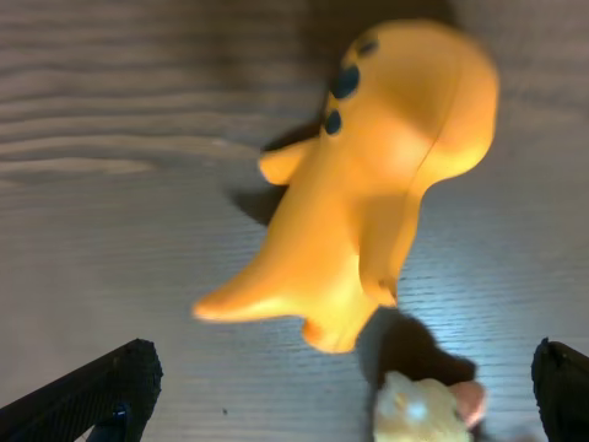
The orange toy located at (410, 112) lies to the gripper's right.
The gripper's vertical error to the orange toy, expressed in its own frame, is 45 mm up.
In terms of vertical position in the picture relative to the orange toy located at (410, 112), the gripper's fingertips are further down.
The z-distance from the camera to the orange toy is 138 mm.
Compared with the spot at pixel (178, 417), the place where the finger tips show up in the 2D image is higher.
